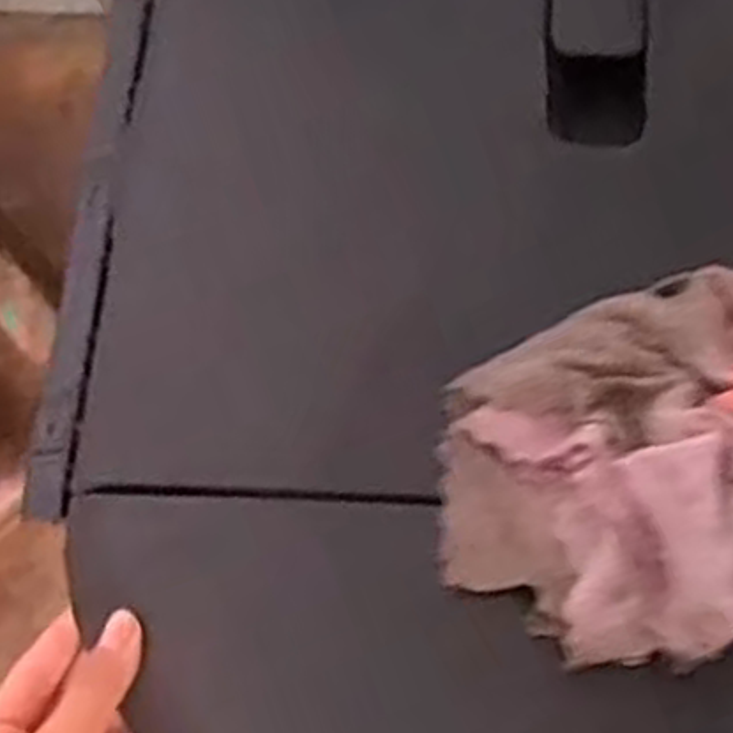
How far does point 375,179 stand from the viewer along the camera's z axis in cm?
54.2

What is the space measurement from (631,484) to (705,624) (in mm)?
53

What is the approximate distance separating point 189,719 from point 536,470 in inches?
6.13

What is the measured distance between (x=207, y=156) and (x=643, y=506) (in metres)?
0.28

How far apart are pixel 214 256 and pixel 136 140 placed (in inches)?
3.51

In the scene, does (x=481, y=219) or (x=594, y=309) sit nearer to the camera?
(x=594, y=309)

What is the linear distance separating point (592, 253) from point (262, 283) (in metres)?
0.14

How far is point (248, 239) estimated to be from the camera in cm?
54.1

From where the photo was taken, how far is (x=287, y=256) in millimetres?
531

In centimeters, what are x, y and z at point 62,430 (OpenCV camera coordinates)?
(-13.6, 3.0, 56.5)

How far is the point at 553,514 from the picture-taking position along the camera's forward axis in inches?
16.67

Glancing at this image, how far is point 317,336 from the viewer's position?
0.51m

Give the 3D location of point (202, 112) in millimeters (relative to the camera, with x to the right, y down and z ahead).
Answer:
(-74, -117, 580)

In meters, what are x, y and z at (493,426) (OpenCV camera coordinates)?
(0.047, 0.022, 0.440)

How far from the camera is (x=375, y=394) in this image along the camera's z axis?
0.49 metres

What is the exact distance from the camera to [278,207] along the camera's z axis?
54.4 centimetres

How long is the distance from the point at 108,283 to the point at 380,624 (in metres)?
0.23

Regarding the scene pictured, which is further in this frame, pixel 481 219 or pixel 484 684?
pixel 481 219

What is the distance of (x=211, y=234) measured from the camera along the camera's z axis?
54.9cm

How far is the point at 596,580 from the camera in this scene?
40.3 cm
